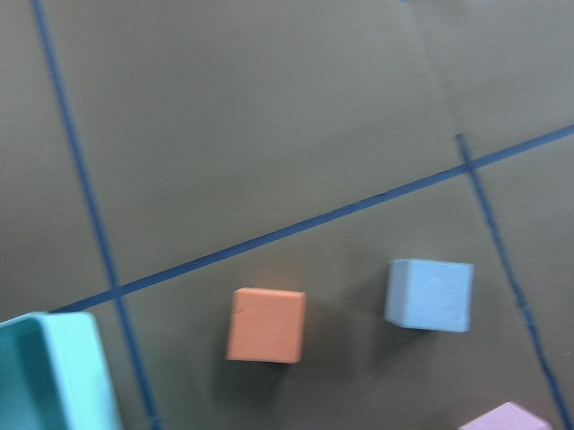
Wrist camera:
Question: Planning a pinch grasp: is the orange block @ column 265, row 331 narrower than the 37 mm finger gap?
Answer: no

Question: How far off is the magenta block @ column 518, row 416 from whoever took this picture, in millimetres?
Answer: 413 mm

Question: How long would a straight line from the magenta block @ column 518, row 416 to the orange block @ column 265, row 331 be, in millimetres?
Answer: 270 mm

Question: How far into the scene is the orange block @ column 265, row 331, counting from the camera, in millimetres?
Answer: 378 mm

